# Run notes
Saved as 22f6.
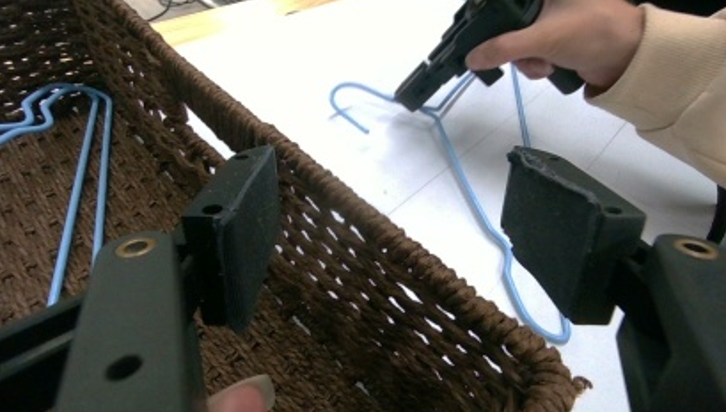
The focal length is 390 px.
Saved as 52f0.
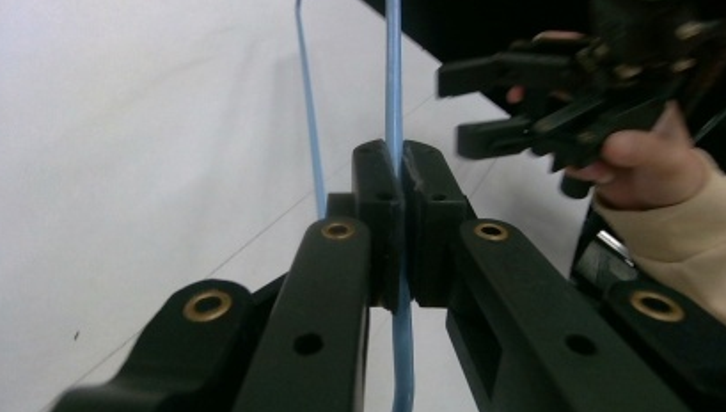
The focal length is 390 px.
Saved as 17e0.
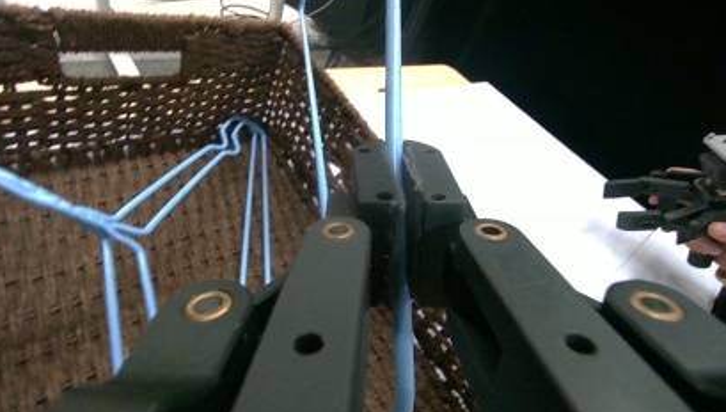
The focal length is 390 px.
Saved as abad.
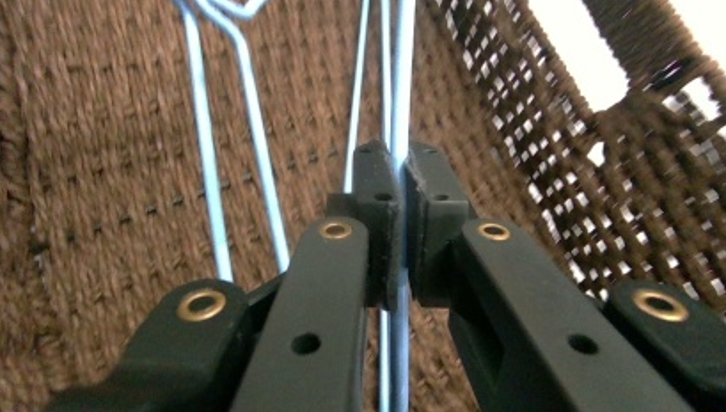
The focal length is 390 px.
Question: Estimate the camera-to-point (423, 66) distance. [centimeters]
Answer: 24.5

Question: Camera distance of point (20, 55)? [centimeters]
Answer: 17.0

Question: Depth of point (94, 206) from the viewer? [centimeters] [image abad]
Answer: 16.2

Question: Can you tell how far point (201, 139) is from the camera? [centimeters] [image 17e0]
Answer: 37.0

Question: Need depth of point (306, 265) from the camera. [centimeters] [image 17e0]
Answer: 6.9

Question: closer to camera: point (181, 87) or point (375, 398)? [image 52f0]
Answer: point (375, 398)

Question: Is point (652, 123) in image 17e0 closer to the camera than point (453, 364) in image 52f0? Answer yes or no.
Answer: no

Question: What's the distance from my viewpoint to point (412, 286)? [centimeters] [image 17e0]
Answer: 9.5

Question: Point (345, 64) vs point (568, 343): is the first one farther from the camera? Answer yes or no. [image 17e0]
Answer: yes

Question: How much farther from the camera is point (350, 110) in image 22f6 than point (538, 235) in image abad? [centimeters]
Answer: 13.4

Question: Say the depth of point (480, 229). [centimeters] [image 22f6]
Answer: 29.5

